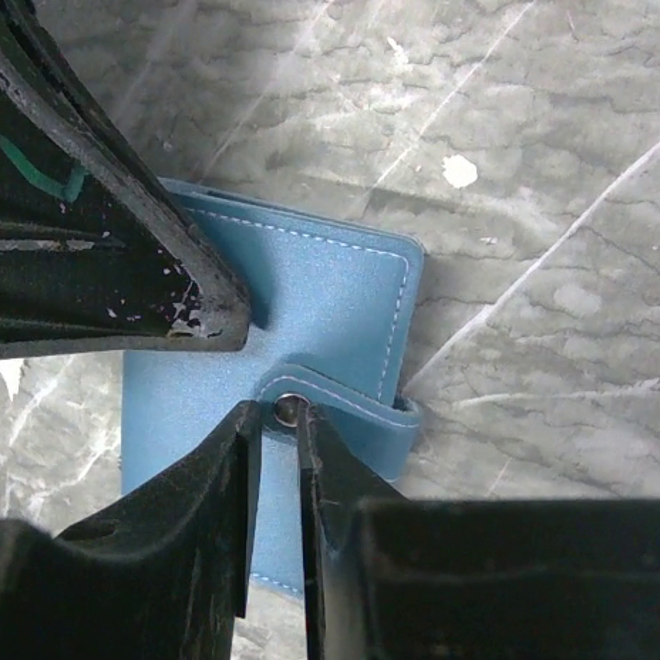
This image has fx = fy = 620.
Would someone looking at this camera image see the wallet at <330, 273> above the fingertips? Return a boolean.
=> true
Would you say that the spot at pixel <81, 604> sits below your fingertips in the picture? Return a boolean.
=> true
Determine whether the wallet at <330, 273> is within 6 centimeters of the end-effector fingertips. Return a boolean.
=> true
